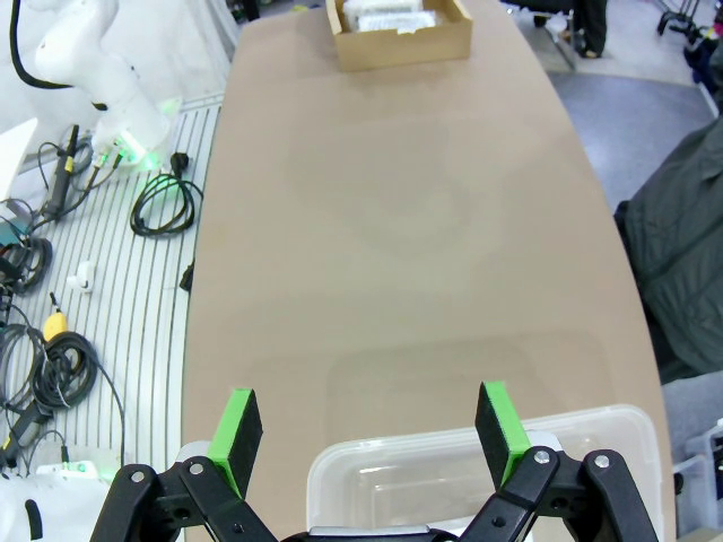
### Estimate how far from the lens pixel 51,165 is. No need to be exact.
93 cm

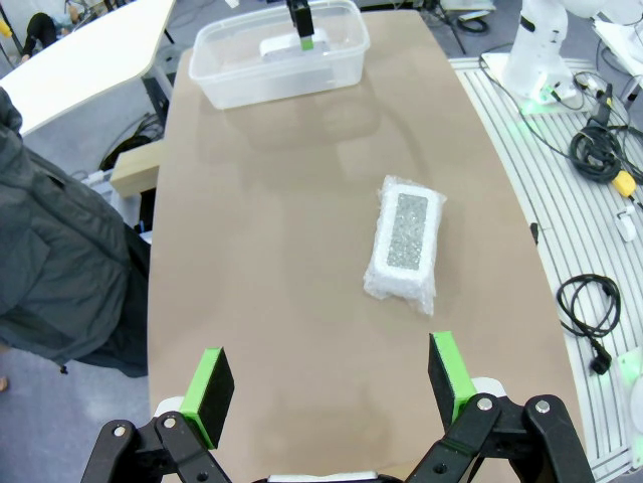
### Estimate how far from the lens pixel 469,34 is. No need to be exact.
205 cm

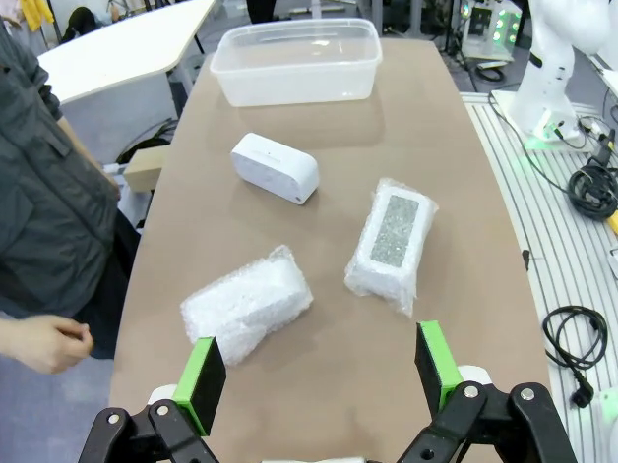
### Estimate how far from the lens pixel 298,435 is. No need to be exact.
37 cm

